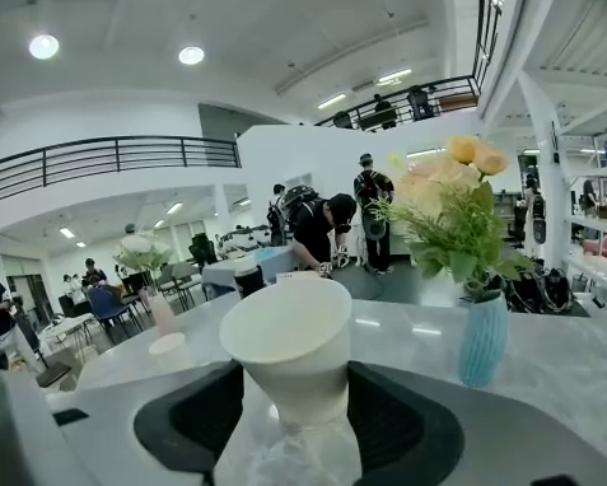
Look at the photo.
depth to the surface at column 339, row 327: 7.2 cm
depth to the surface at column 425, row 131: 372.6 cm
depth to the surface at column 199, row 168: 411.1 cm
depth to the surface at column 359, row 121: 455.9 cm
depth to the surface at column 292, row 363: 6.5 cm
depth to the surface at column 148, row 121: 326.1 cm
